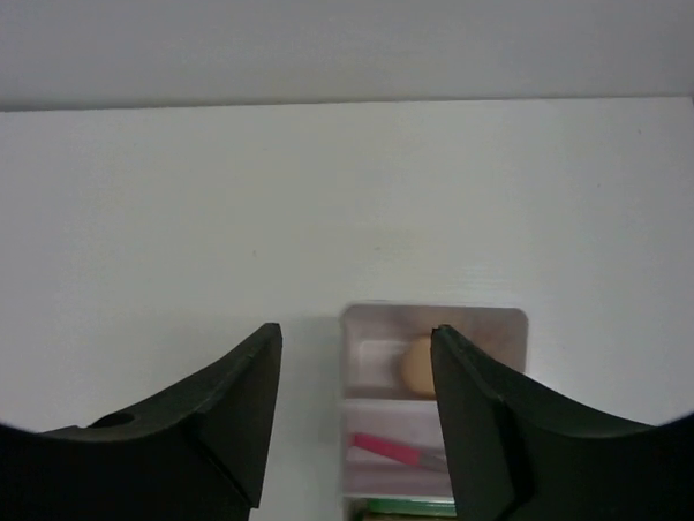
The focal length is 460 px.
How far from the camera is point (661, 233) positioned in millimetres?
362

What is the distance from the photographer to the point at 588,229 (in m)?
0.37

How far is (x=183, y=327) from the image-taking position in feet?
1.20

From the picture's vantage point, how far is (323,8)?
12.64 inches

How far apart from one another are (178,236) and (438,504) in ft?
0.94

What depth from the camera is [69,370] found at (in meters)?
0.36

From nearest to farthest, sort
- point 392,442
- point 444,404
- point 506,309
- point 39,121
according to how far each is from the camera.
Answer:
point 444,404
point 506,309
point 392,442
point 39,121

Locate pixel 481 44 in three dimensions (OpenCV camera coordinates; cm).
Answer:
(10.3, -16.6, 34.5)

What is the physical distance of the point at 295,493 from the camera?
12.85 inches

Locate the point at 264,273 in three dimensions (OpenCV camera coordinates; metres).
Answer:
(-0.067, 0.011, 0.375)

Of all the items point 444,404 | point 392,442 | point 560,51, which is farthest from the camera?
point 560,51

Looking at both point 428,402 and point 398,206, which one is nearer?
point 428,402

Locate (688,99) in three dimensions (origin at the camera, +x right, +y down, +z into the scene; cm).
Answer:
(30.6, -14.4, 39.3)

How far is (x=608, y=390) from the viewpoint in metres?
0.33

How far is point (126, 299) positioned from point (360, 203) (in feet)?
0.68

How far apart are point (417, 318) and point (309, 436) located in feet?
0.48

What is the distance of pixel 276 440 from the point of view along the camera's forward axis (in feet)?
1.11

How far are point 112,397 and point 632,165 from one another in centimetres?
46.8

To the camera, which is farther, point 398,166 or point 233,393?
point 398,166

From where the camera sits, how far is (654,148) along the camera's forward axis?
383 mm

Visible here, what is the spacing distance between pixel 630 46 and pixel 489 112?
11.4 cm

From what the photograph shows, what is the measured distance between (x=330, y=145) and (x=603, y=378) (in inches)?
11.49

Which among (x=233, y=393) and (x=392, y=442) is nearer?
(x=233, y=393)
